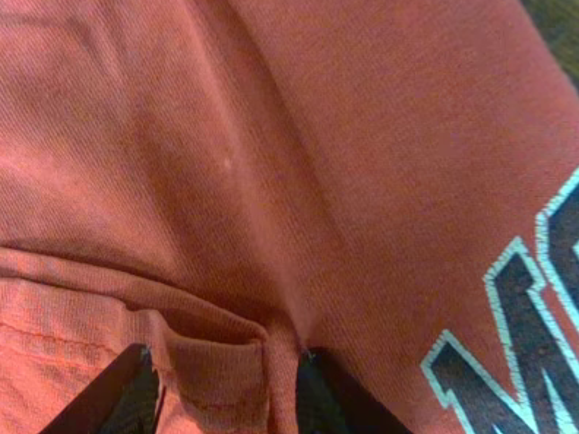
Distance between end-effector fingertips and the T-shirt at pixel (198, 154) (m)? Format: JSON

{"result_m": 0.047}

